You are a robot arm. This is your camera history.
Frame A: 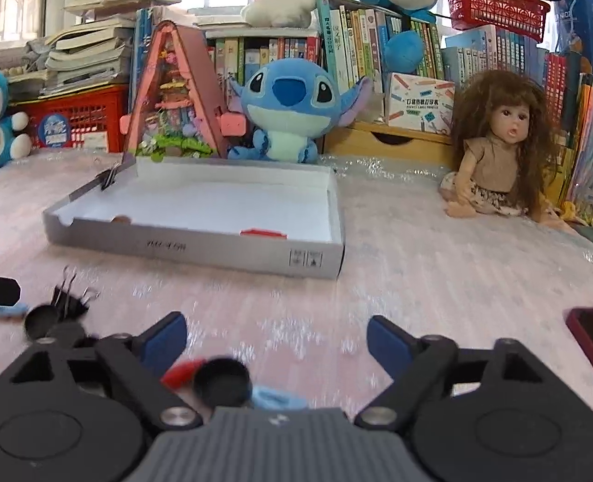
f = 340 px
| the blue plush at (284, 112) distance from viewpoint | 18.0 in |
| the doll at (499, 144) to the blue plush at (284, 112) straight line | 13.0 in |
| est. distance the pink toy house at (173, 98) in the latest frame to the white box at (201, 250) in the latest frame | 12.7 in |
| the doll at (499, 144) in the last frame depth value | 17.6 in |
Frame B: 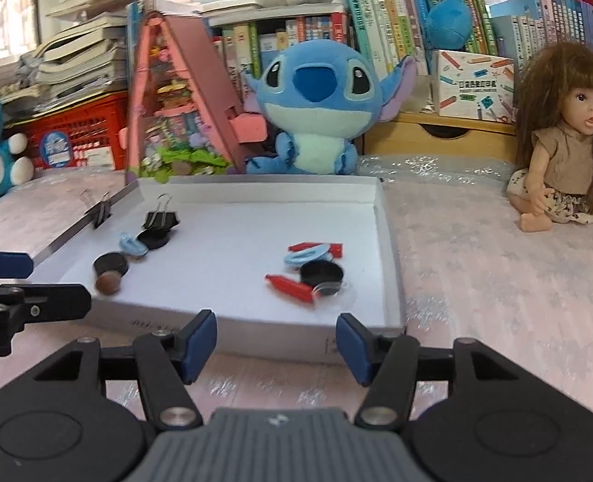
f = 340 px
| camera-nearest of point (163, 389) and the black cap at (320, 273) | point (163, 389) |
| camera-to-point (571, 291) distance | 9.1 in |
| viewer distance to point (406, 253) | 11.8 in |
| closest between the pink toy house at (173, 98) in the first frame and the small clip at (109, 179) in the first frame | the small clip |
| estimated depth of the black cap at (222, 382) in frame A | 7.0 in |
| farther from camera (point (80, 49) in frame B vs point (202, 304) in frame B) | point (80, 49) in frame B |
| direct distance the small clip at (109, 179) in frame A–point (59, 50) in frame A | 15.8 in |
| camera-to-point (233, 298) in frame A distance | 10.3 in |
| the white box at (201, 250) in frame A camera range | 11.2 in |
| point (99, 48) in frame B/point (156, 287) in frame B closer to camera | point (156, 287) in frame B |
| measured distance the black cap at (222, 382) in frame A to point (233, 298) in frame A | 3.6 in |
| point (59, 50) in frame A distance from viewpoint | 19.6 in |
